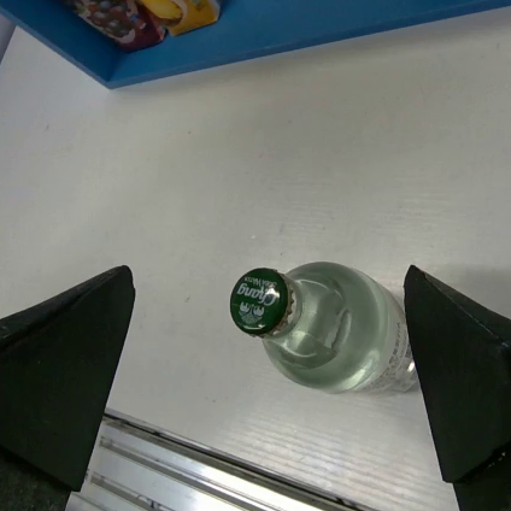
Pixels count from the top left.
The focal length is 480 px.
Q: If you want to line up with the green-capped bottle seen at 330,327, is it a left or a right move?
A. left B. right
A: B. right
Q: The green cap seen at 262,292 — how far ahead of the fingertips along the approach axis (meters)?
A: 0.019 meters
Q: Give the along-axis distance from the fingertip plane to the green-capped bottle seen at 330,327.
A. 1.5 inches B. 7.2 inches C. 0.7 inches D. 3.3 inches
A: C. 0.7 inches
